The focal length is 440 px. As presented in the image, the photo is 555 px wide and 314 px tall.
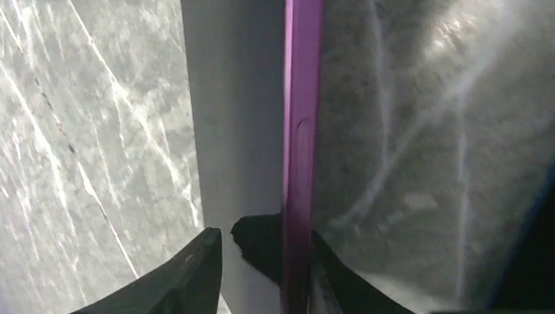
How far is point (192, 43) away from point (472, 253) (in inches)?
4.26

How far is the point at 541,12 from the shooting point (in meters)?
0.085

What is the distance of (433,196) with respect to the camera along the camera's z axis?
0.375ft

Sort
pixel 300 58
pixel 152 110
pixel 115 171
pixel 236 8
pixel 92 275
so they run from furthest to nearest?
1. pixel 92 275
2. pixel 115 171
3. pixel 152 110
4. pixel 236 8
5. pixel 300 58

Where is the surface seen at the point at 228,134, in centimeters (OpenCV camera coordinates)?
(-1.7, -0.7, 14.9)

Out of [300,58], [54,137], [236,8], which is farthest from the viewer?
[54,137]

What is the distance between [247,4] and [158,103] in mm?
73

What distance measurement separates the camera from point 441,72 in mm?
101

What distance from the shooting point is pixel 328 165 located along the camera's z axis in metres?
0.133

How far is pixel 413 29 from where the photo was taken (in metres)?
0.102

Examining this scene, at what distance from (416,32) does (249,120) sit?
0.182ft

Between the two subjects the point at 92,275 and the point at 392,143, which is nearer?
the point at 392,143

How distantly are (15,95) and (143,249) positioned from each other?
12.9 centimetres

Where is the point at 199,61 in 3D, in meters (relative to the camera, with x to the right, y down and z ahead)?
(-0.026, -0.032, 0.149)

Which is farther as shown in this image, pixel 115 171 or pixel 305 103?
pixel 115 171

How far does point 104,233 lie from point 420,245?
0.210 m

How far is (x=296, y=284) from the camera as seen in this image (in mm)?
119

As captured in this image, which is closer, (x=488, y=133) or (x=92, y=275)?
(x=488, y=133)

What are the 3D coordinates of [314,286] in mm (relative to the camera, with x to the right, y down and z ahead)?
(9, 31, 103)

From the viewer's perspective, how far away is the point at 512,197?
10.1 centimetres

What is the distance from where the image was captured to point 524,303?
0.339ft

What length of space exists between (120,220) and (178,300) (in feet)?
0.562

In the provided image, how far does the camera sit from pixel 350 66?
0.380ft
